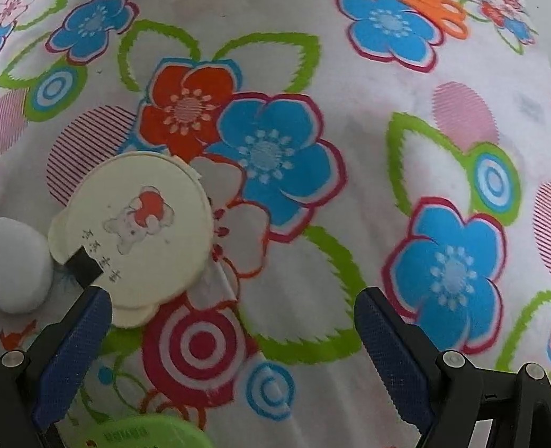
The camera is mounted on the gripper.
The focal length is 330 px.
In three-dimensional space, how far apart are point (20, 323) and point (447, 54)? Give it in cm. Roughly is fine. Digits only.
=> 32
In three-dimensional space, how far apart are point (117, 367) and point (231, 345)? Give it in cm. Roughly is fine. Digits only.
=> 5
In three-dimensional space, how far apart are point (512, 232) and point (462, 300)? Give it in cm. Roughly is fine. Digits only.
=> 6
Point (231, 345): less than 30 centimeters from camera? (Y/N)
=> Y
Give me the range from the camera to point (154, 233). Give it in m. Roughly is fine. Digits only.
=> 0.14
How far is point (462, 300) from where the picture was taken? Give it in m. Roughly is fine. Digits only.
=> 0.14
